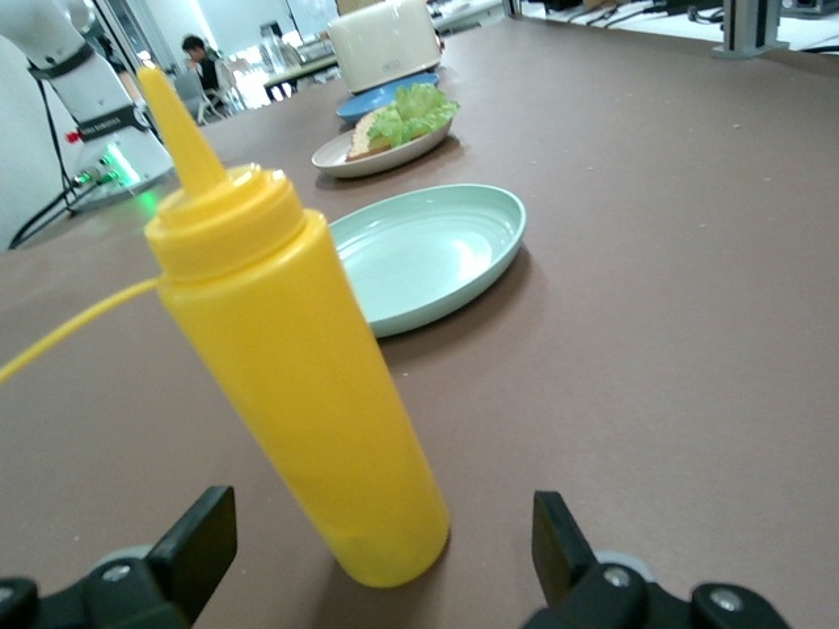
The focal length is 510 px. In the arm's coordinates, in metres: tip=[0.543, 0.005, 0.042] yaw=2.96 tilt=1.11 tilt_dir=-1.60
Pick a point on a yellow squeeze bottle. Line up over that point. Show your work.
Yellow squeeze bottle: pixel (295, 380)
Where the gripper would land: (389, 501)
Offset right in the picture ≈ -0.005 m
Offset up in the picture ≈ -0.003 m
Picture right, in the arm's axes = (cos(yaw), sin(yaw)) = (cos(2.96), sin(2.96)) = (-0.984, 0.181)
Picture up, in the arm's axes = (-sin(yaw), cos(yaw)) = (-0.181, -0.984)
Move = offset right × picture right + offset up × picture up = -0.005 × (-0.984, 0.181) + (-0.003) × (-0.181, -0.984) = (0.005, 0.002) m
Goal = tip + move = (0.543, 0.005) + (0.005, 0.002) = (0.548, 0.007) m
Length of the move = √(0.005² + 0.002²) = 0.005 m
Lined up already (within 0.02 m)? 0.005 < 0.02, so yes
